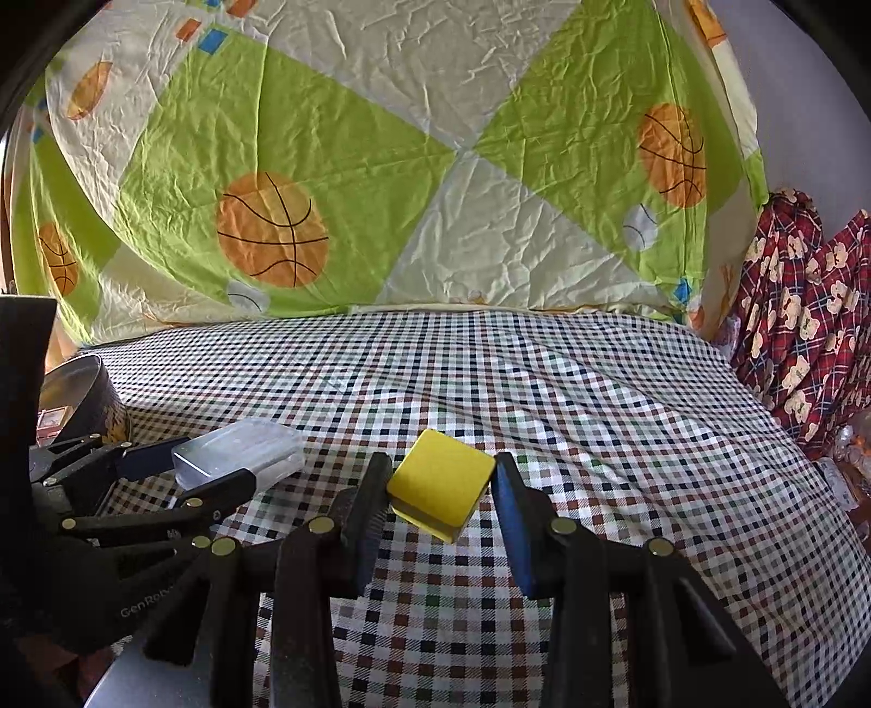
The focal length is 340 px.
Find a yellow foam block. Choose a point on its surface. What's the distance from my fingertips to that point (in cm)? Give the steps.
Where the fingertips would meet: at (442, 467), depth ≈ 12.9 cm
Yellow foam block: at (436, 488), depth ≈ 10.5 cm
Forward = object depth - fingertip depth = 10.5 - 12.9 = -2.4 cm
Right of the fingertips ≈ -0.2 cm
Down from the fingertips ≈ 0.0 cm
Straight-line distance = √(forward² + right² + down²) = √((-2.4)² + (-0.2)² + 0.0²) = 2.4 cm
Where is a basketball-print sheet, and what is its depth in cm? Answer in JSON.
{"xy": [213, 160], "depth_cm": 27.9}
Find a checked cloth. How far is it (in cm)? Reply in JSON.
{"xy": [624, 416], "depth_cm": 25.2}
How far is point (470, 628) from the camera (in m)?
0.122
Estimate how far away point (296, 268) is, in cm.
38.1
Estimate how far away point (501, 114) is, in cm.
29.4
